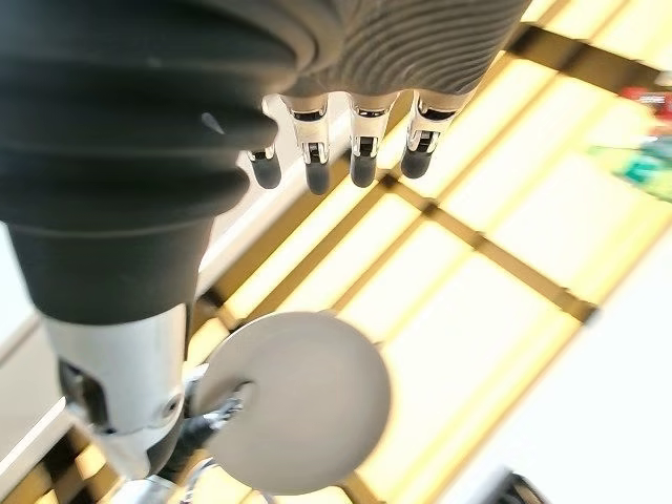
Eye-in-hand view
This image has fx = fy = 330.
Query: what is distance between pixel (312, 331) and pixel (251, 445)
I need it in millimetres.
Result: ~146 mm
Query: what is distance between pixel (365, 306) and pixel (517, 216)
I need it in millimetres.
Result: ~522 mm
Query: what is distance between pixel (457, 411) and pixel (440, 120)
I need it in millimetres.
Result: ~922 mm
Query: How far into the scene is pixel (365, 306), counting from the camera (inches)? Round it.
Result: 41 in from the camera.
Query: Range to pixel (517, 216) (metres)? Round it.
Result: Looks like 0.99 m.
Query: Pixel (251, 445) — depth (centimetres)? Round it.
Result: The depth is 37 cm.
